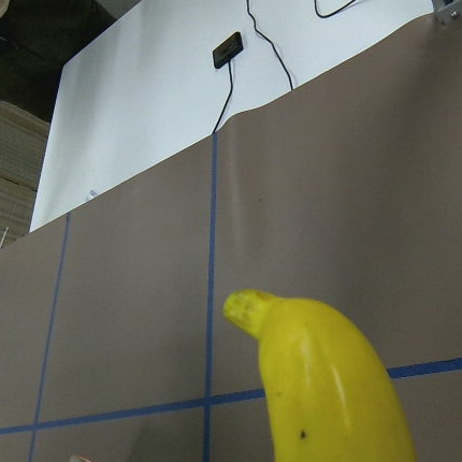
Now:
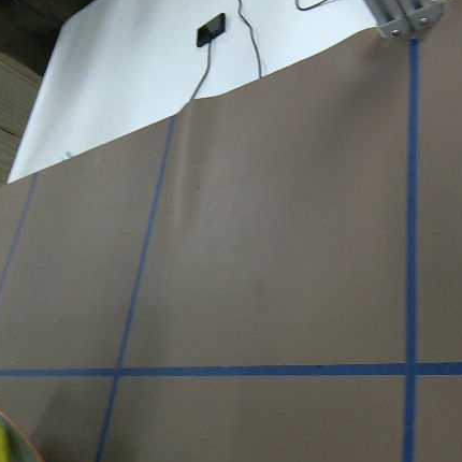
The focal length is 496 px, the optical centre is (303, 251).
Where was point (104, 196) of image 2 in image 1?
[142, 228]
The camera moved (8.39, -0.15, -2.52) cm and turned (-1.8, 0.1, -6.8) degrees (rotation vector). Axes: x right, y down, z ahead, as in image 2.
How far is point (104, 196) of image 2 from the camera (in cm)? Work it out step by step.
Match in image 1: (142, 228)
Lens distortion: small
With the camera's turn undone = (142, 228) rotated by (1.8, -0.1, 6.8) degrees = (145, 193)
Shift in x = 145 - 104 = 41 px
Pixels from centre = 145 - 303 = -158 px
Depth = (focal length * move right - pixels from centre * move ahead) / shift = (496 * 8.39 - (-158) * (-2.52)) / 41 = (4161.44 - 398.16) / 41 = 3763.28 / 41 = 91.8 cm
